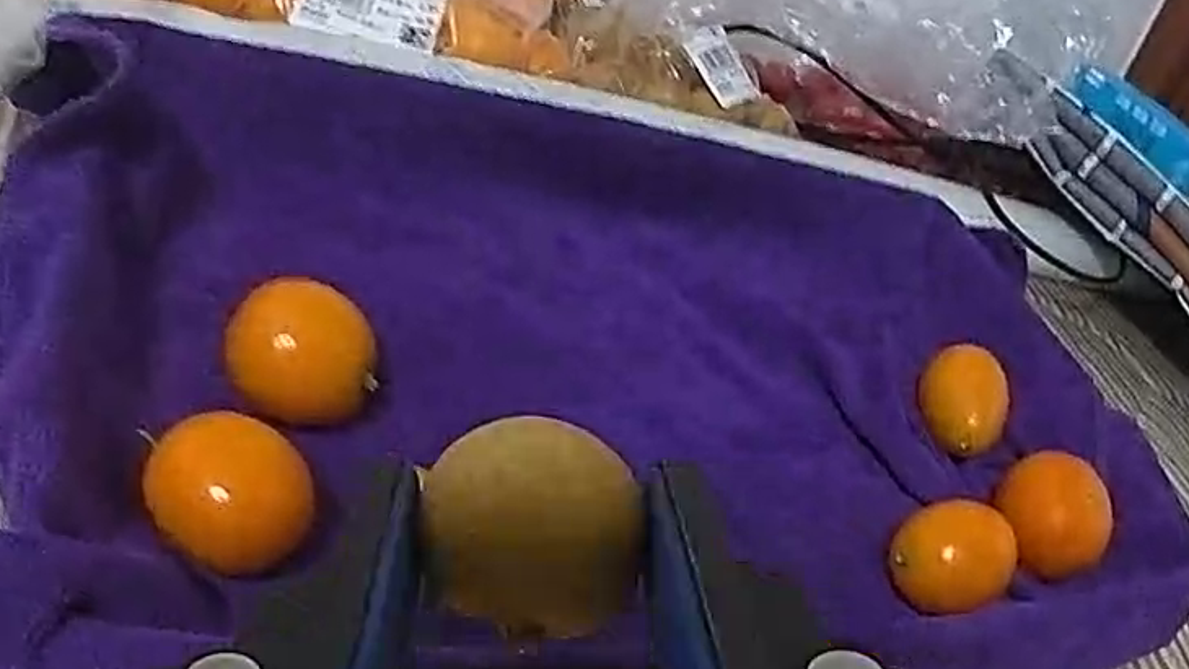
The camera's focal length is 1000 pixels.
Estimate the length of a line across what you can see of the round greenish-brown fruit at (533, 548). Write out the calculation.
Actual size ≈ 2.7 cm
Edge pixels: (529, 415), (537, 636)
Size in pixels = sqrt((537 - 529)^2 + (636 - 415)^2) = 221 px
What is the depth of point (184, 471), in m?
0.176
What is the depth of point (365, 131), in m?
0.312
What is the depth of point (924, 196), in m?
0.397
